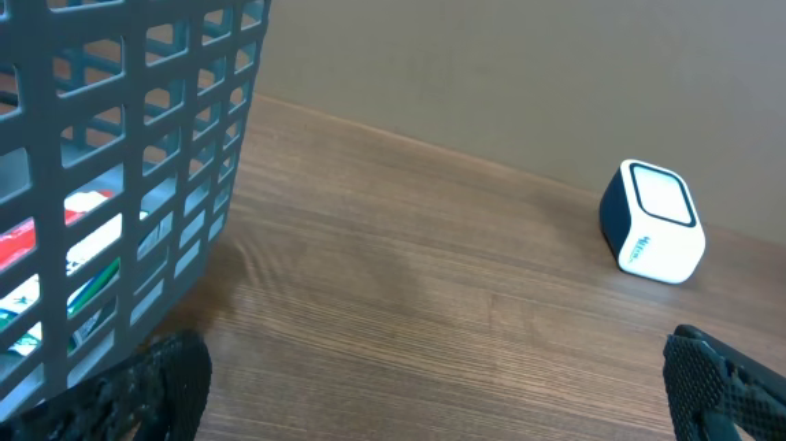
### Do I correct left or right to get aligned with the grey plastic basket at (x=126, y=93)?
Left

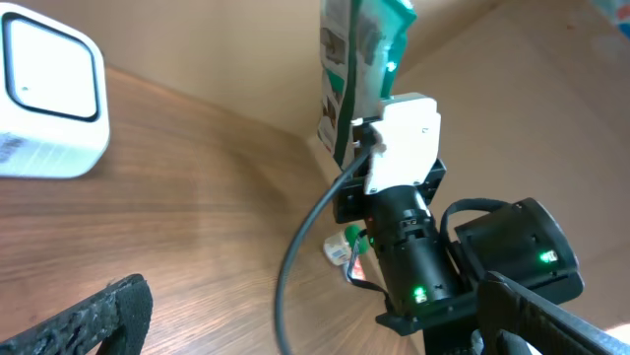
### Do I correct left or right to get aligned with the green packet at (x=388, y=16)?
Right

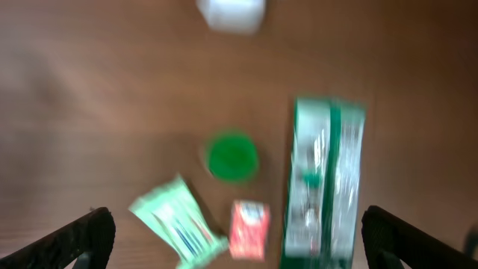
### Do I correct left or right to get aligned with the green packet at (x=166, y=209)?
Left

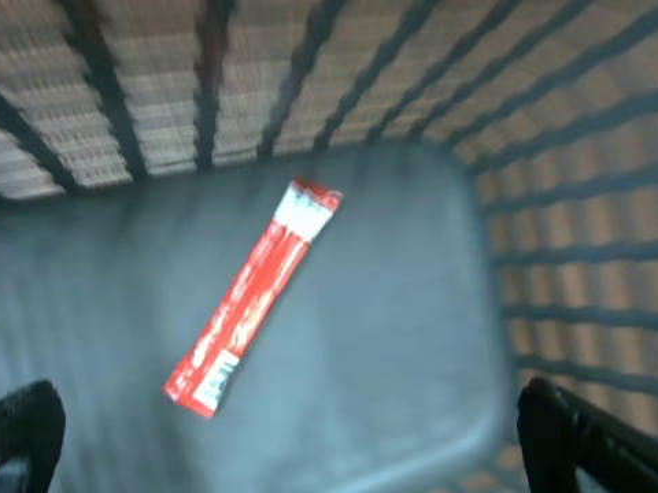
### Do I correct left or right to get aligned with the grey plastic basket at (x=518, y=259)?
Right

